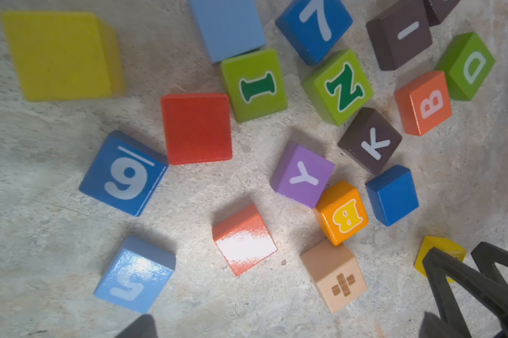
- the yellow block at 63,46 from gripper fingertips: 124 mm.
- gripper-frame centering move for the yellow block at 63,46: 83 mm to the left / 80 mm up.
